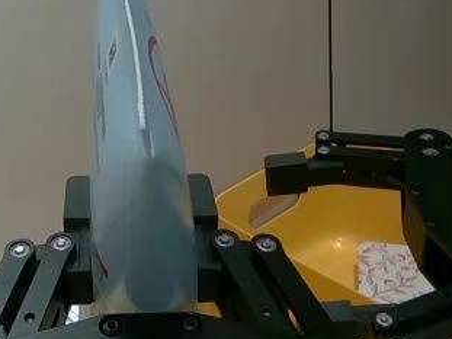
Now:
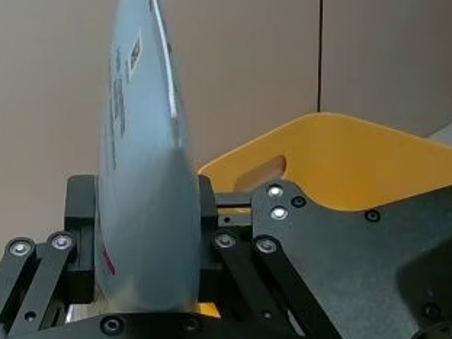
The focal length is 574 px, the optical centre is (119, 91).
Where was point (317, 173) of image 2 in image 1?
[331, 197]
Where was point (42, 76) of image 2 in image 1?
[61, 110]
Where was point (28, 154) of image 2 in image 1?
[48, 186]
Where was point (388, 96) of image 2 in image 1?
[400, 118]
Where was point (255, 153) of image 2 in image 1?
hidden
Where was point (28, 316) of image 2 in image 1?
on the gripper
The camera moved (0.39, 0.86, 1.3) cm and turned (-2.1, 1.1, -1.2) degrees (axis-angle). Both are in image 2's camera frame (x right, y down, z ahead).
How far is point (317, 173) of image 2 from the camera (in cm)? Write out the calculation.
In image 1: (331, 197)
Lens distortion: small
Without the rotation = (331, 197) rotated by (2.1, -1.1, 1.2) degrees = (315, 179)
Disparity in y = 179 - 173 = 6 px, too small to triangulate
Depth by eye ≈ 61.6 cm
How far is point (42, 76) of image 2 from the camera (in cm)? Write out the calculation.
In image 1: (61, 110)
Lens distortion: small
Without the rotation = (61, 110) rotated by (2.1, -1.1, 1.2) degrees = (50, 88)
Disparity in y = 88 - 76 = 12 px
Pixels from centre = 88 - 91 = -3 px
Depth = (focal length · move down - pixels from centre · move ahead) / disparity = (574 · 0.86 - (-3) · 1.3) / 12 = (493.64 - (-3.9)) / 12 = 497.54 / 12 = 41.5 cm
